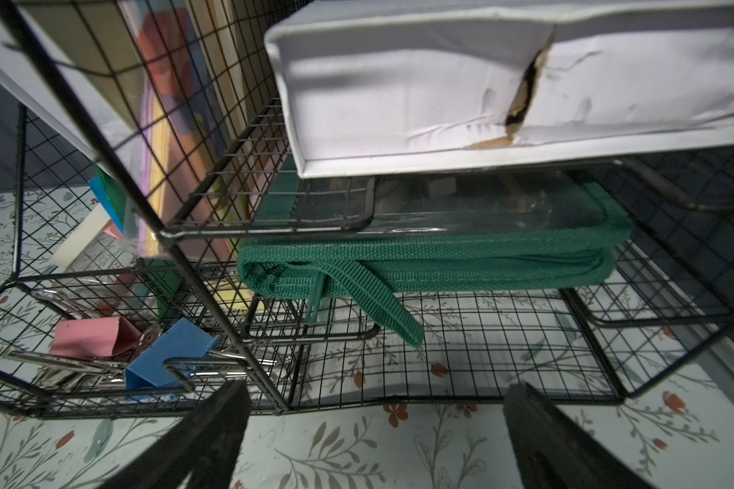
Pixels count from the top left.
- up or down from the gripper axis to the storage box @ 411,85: up
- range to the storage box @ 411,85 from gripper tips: 9.6 cm
